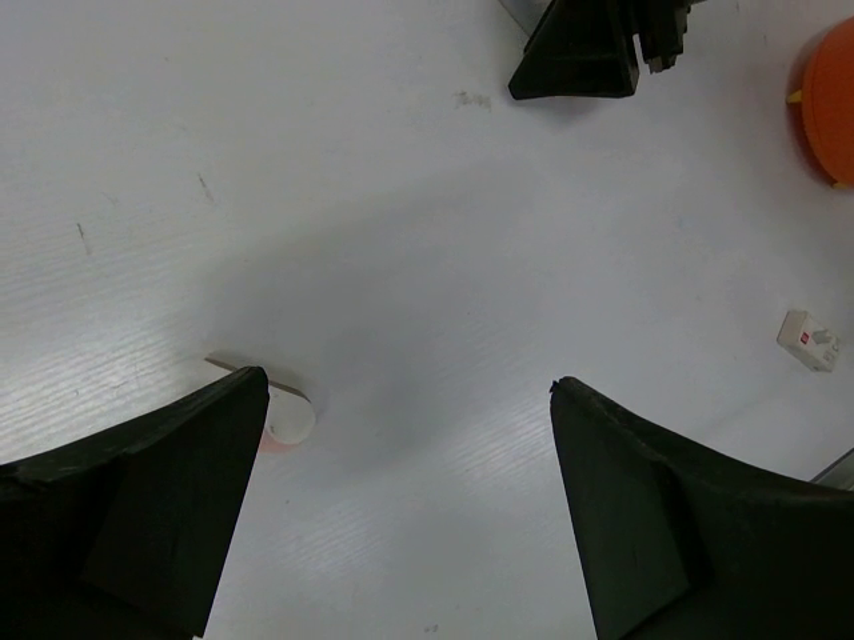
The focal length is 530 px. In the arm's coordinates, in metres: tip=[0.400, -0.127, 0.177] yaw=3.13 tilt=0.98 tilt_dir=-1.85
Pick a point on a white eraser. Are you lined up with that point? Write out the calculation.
White eraser: pixel (805, 339)
Where the gripper would land if lowered vertically: (315, 365)
Gap right in the image ≈ 0.397 m
Gap up in the image ≈ 0.020 m
Image right, in the arm's axes = (cos(yaw), sin(yaw)) = (cos(3.13), sin(3.13)) = (-1.000, 0.012)
Image up, in the arm's axes = (-sin(yaw), cos(yaw)) = (-0.012, -1.000)
Move = gap right · image right + gap up · image up = 0.397 · (-1.000, 0.012) + 0.020 · (-0.012, -1.000) = (-0.397, -0.015) m
Target = tip + move = (0.400, -0.127) + (-0.397, -0.015) = (0.003, -0.142) m
Distance to move = √((-0.397)² + (-0.015)²) = 0.397 m
Lined up (within 0.02 m)? 0.397 ≥ 0.02, so no
